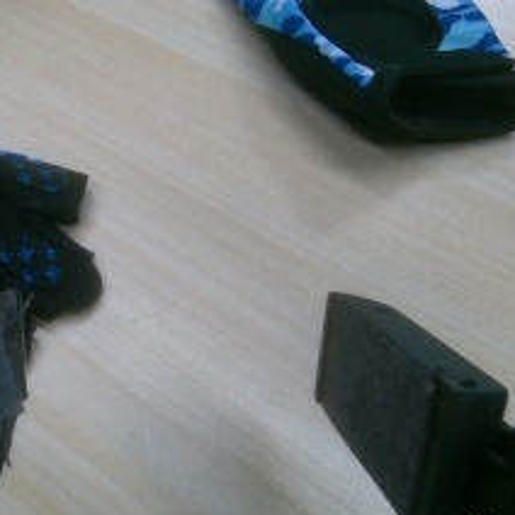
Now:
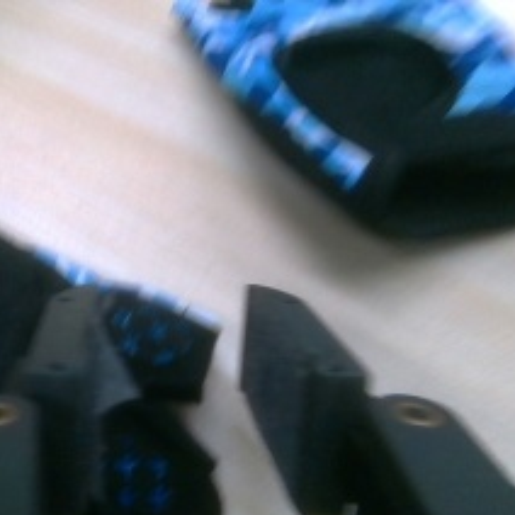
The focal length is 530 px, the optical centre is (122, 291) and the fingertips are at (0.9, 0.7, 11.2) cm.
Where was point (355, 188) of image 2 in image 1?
[369, 86]
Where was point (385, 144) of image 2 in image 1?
[388, 64]
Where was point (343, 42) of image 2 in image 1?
out of view
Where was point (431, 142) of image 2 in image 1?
[424, 65]
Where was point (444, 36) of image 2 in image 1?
out of view
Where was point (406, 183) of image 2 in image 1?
[404, 90]
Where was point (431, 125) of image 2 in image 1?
[423, 55]
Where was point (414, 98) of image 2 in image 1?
[408, 41]
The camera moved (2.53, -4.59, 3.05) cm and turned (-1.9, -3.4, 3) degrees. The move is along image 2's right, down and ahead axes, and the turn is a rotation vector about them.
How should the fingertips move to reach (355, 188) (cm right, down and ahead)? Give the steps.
In image 1: (369, 86)
Lens distortion: small
With the camera's turn undone = (369, 86) rotated by (1.9, 3.4, -3) degrees = (400, 45)
Parallax in y = 45 - 188 = -143 px
Pixels from centre = 45 - 291 = -246 px
Depth = (focal length * move down - pixels from centre * move ahead) / parallax = (530 * (-4.59) - (-246) * 3.05) / (-143) = (-2432.7 - (-750.3)) / (-143) = -1682.4 / (-143) = 11.8 cm
Right of the camera = (x - centre x) * depth / focal length = (355 - 122) * 11.8 / 530 = 5.2 cm
Down from the camera = (y - centre y) * depth / focal length = (188 - 291) * 11.8 / 530 = -2.3 cm
Offset = (right, down, depth) - fingertips = (5.2, -2.3, 11.8) - (0.9, 0.7, 11.2) = (4.3, -3.0, 0.6) cm
Would closing now pinch that exact spot? no
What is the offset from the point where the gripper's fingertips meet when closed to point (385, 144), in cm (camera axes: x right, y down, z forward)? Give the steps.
In image 1: (388, 64)
Lens distortion: small
With the camera's turn undone = (388, 64) rotated by (1.9, 3.4, -3) degrees = (420, 20)
Parallax in y = 20 - 144 = -124 px
Pixels from centre = 20 - 291 = -271 px
Depth = (focal length * move down - pixels from centre * move ahead) / parallax = (530 * (-4.59) - (-271) * 3.05) / (-124) = (-2432.7 - (-826.55)) / (-124) = -1606.15 / (-124) = 13.0 cm
Right of the camera = (x - centre x) * depth / focal length = (385 - 122) * 13.0 / 530 = 6.5 cm
Down from the camera = (y - centre y) * depth / focal length = (144 - 291) * 13.0 / 530 = -3.6 cm
Offset = (right, down, depth) - fingertips = (6.5, -3.6, 13.0) - (0.9, 0.7, 11.2) = (5.6, -4.3, 1.8) cm
Would closing now pinch that exact spot? no
